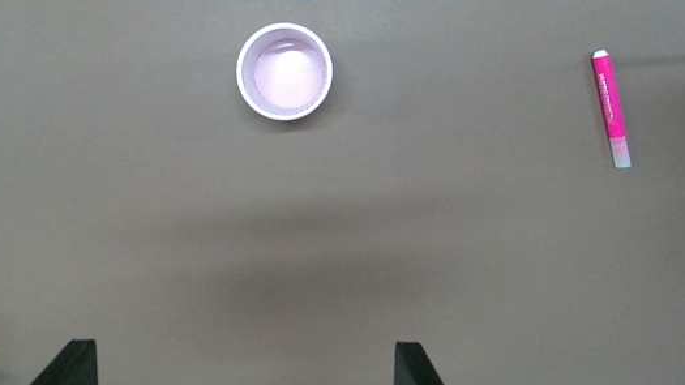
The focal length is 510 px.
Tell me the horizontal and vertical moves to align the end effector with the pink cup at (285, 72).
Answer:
0.6 inches right and 5.0 inches up
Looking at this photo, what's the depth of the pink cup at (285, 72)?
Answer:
22.2 inches
